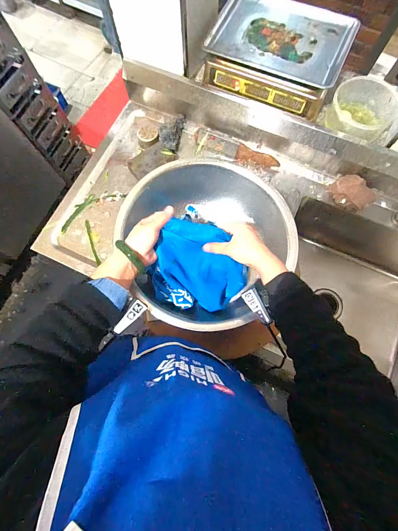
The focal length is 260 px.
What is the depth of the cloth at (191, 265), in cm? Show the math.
Edge pixels: (148, 270), (248, 270)
Real size ~ 20.5 cm
Apparent size = 248 - 148 = 100 px
Distance from the camera = focal length * real size / apparent size = 260 * 20.5 / 100 = 53.3 cm
